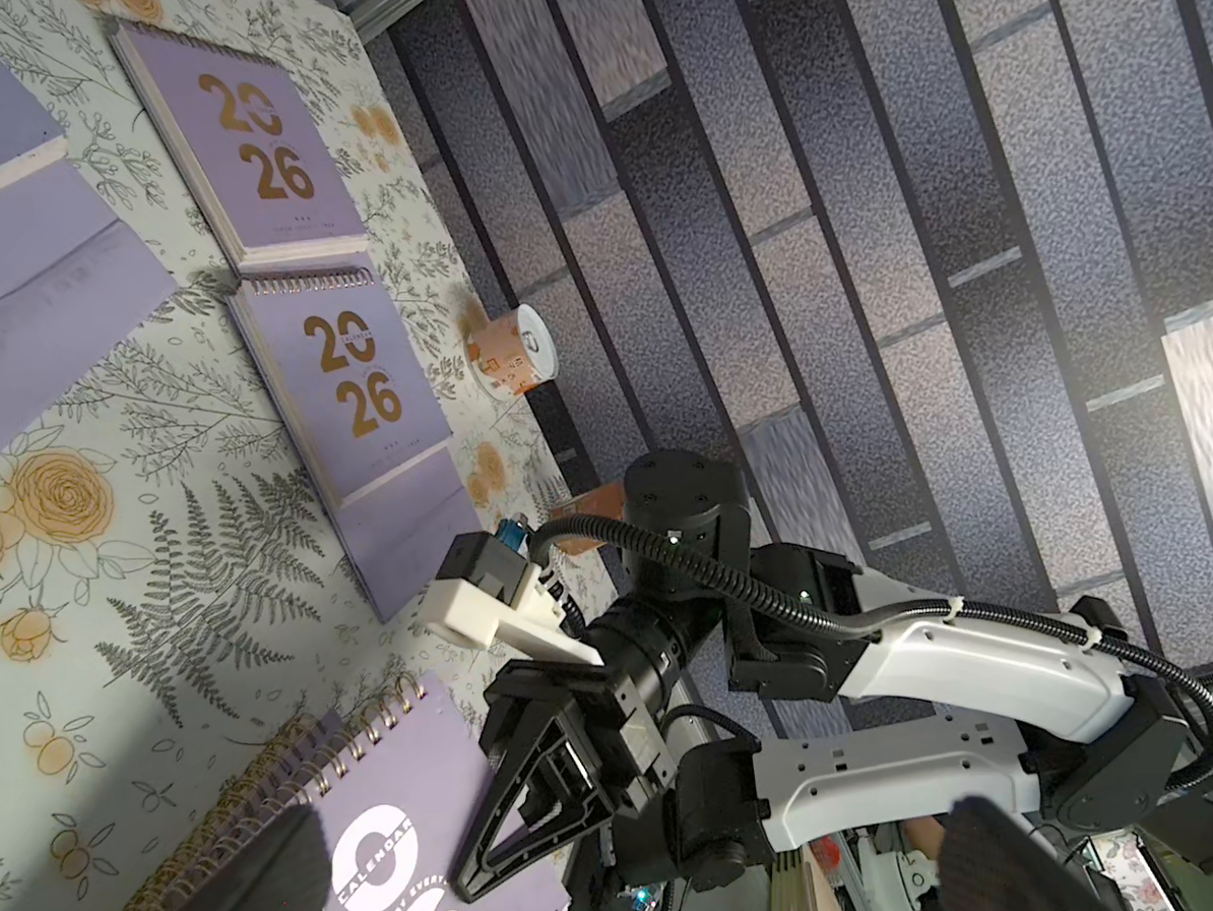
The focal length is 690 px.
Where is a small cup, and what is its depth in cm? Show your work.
Location: (518, 353)
Opposite edges: (495, 320), (533, 387)
Size in pixels = √((533 − 495)² + (387 − 320)²) = 77 px
Actual size ≈ 7.1 cm
Depth = focal length × actual size / size in pixels = 690 × 7.1 / 77 = 63.6 cm
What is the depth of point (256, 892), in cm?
7.6
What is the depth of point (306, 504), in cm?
42.1
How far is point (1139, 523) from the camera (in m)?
0.73
